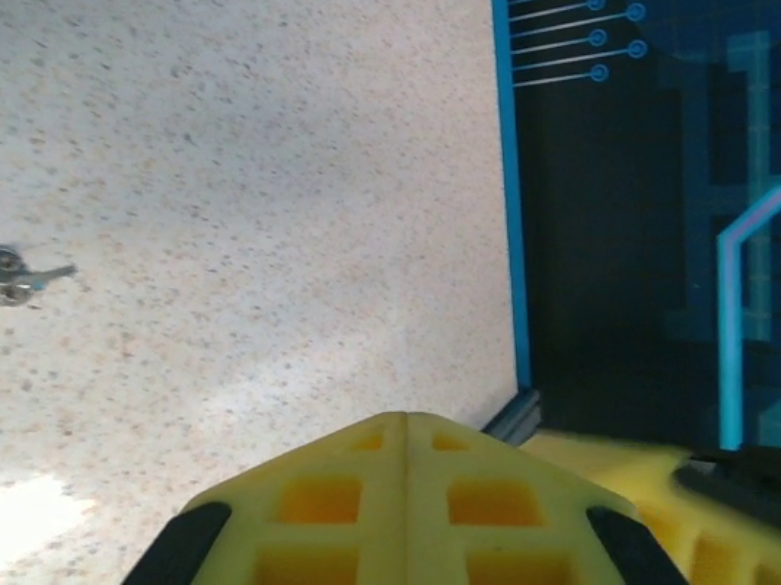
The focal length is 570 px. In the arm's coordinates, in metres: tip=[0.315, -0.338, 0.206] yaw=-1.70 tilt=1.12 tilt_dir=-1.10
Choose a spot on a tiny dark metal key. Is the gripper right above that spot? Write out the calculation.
Tiny dark metal key: pixel (6, 278)
Where the gripper would land: left of the picture
Gap right in the picture ≈ 0.022 m
Gap up in the picture ≈ 0.024 m
Picture right, in the arm's axes = (cos(yaw), sin(yaw)) = (cos(-1.70), sin(-1.70)) = (-0.129, -0.992)
Picture up, in the arm's axes = (-sin(yaw), cos(yaw)) = (0.992, -0.129)
Move = gap right × picture right + gap up × picture up = 0.022 × (-0.129, -0.992) + 0.024 × (0.992, -0.129) = (0.021, -0.025) m
Target = tip + move = (0.315, -0.338) + (0.021, -0.025) = (0.336, -0.363) m
Length of the move = √(0.021² + (-0.025)²) = 0.033 m
Lined up (within 0.02 m)? 0.033 ≥ 0.02, so no
